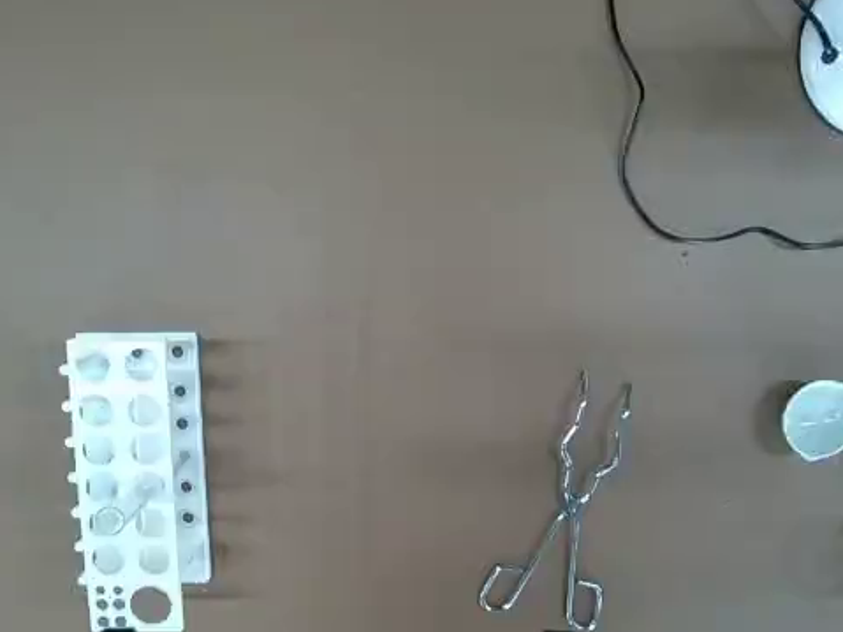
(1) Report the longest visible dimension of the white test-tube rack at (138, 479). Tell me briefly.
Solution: Measured end to end, the white test-tube rack at (138, 479) is approximately 8.8 inches.
